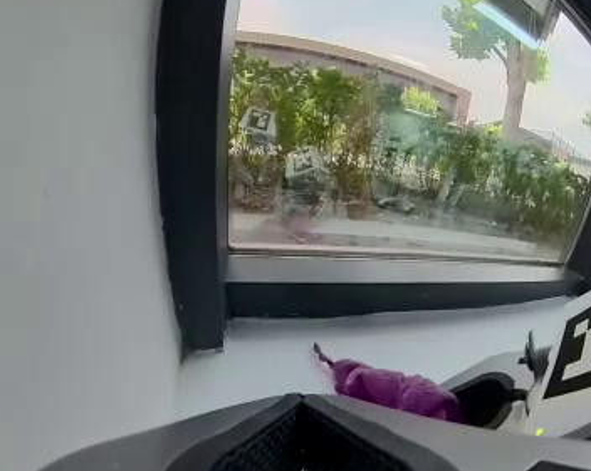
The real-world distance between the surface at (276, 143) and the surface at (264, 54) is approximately 5 in.
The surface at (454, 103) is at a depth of 14 in.
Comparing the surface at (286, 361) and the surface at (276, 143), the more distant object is the surface at (276, 143).
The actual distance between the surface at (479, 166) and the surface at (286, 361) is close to 17 in.
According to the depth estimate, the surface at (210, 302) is 9 in from the camera.
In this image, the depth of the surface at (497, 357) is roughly 6 in.
